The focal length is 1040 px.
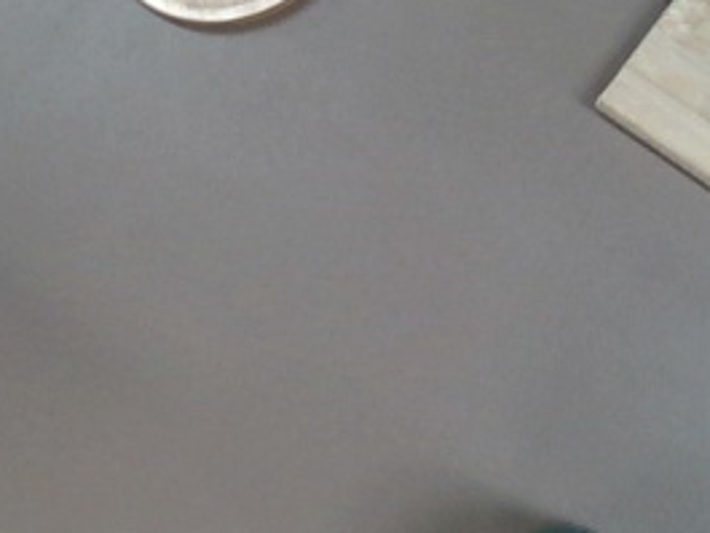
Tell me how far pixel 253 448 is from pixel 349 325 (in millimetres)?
79

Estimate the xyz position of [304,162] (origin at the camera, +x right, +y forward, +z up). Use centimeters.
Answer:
(-2.7, 53.1, 5.3)

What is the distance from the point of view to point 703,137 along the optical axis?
0.503m

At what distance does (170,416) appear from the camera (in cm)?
52.7

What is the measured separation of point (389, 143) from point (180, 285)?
128 mm

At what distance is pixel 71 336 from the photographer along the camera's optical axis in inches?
21.00

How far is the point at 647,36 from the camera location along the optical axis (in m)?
0.507

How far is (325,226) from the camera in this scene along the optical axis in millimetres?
528

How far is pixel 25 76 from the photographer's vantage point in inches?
21.44

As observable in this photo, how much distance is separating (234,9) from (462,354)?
0.208m

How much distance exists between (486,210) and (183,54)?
17.5 centimetres

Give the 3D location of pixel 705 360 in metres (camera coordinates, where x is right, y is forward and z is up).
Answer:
(0.164, 0.512, -0.045)

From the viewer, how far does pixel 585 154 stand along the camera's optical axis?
52.2cm

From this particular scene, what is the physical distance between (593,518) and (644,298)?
0.354ft

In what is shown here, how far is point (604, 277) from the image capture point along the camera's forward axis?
517mm

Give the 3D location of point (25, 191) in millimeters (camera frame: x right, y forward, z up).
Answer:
(-176, 540, 40)

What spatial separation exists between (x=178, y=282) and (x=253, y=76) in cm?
11.3

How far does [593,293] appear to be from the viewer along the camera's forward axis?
1.698ft
